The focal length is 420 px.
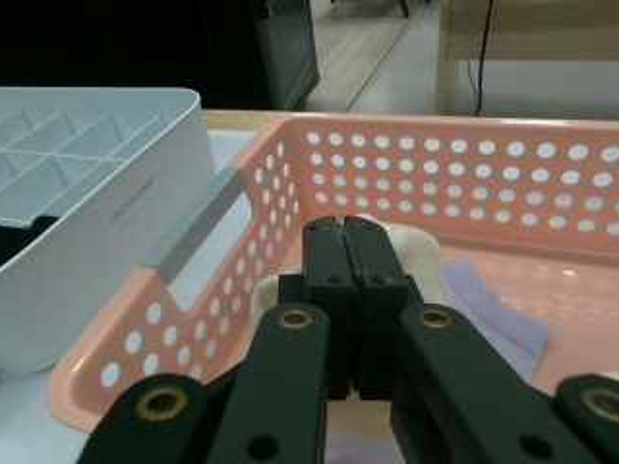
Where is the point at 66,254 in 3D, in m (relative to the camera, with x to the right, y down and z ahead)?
(-0.135, 0.012, 0.232)

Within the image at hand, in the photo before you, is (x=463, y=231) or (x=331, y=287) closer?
(x=331, y=287)

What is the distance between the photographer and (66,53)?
1129 mm

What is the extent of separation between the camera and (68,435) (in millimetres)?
215

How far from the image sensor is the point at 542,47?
127.6 cm

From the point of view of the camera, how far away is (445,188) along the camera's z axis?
26.2 centimetres

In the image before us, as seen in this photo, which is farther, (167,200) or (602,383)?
(167,200)

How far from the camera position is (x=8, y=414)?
230 millimetres

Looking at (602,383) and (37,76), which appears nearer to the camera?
(602,383)

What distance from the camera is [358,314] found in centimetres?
8.2

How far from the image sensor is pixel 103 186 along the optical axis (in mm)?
248

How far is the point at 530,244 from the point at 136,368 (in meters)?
0.233

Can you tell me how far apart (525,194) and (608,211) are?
0.144 feet

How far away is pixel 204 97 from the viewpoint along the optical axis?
4.683 feet

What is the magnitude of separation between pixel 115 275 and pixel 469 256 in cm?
22.8

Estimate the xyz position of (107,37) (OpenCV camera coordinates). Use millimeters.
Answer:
(-573, -552, 1180)

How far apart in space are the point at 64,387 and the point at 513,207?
0.800ft
